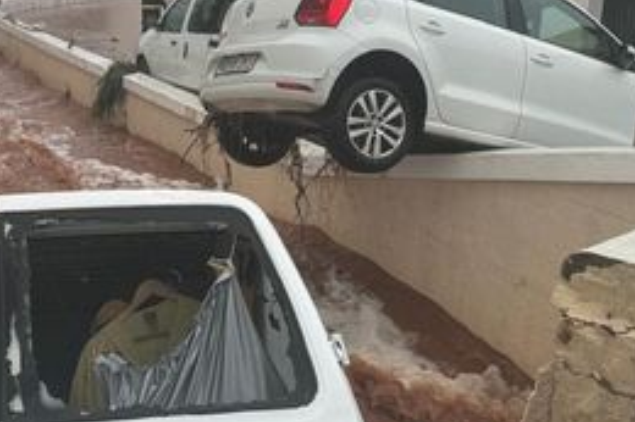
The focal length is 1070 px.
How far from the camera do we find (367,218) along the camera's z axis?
9.51 m

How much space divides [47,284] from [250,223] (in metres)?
0.94

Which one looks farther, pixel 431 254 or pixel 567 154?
pixel 431 254

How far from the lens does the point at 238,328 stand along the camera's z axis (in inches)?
122

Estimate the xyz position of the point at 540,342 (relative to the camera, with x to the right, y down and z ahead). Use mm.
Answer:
(1447, 866, 7308)

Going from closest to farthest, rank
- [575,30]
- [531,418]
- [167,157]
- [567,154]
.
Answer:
1. [531,418]
2. [567,154]
3. [575,30]
4. [167,157]

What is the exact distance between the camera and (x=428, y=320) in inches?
334

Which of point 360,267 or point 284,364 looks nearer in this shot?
point 284,364

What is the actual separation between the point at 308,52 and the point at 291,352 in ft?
15.6

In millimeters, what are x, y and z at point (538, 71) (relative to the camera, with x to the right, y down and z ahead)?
(1621, -1036, 8260)

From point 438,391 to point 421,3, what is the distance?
8.97ft

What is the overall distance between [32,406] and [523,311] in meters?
5.43

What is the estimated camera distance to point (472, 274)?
26.7ft

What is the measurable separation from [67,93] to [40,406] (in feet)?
53.4

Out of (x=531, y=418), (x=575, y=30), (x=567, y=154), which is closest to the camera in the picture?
(x=531, y=418)

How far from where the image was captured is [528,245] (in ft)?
24.8

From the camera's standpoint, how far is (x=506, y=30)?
26.7 ft

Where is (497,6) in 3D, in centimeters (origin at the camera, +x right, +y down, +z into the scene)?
(132, -153, 823)

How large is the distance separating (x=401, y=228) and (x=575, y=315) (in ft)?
20.3

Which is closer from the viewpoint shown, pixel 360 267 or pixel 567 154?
pixel 567 154

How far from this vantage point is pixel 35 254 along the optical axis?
3595 mm

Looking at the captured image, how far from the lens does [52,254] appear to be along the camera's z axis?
12.0 feet

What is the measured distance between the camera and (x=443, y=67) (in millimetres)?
7813
